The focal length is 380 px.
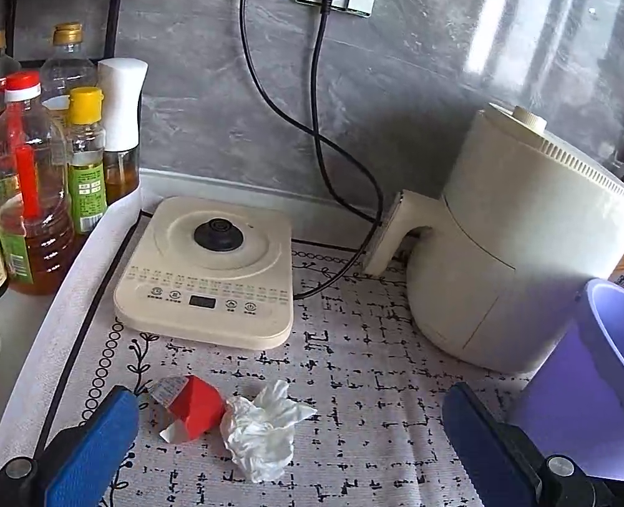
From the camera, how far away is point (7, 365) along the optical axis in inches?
9.70

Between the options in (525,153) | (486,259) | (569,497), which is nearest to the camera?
(569,497)

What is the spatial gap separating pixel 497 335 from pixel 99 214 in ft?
1.46

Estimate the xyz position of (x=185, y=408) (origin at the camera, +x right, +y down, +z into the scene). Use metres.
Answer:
(-0.090, 0.110, 0.249)

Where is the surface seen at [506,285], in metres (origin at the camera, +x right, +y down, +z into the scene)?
(0.187, 0.028, 0.334)

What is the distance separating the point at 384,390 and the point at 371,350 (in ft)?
0.16

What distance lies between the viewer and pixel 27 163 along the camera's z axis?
0.810 feet

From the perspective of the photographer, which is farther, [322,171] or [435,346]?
[322,171]

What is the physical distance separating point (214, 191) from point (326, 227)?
15.6cm

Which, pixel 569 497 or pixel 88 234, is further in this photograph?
pixel 88 234

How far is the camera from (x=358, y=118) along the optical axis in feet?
1.51

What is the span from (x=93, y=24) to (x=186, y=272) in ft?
1.06

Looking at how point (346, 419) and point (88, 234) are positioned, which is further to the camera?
point (88, 234)

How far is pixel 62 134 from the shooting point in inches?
10.97

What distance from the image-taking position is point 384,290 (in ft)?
1.56

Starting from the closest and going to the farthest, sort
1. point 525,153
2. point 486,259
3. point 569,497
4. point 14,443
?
point 569,497
point 14,443
point 525,153
point 486,259

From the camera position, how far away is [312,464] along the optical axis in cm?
26.7

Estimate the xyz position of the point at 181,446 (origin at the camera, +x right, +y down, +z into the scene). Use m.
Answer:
(-0.096, 0.144, 0.249)

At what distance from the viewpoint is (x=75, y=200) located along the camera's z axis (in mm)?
350

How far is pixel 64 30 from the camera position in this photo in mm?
290

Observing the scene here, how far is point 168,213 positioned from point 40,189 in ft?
0.60

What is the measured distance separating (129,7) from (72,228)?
0.27 m

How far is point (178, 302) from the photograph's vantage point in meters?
0.33
